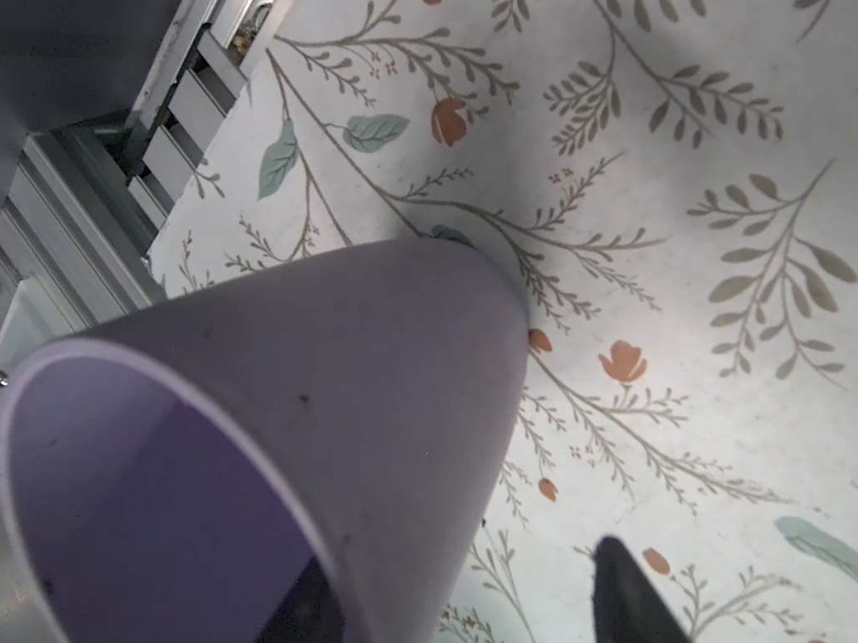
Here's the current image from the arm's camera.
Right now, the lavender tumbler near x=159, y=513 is 7.1 centimetres from the gripper tips.
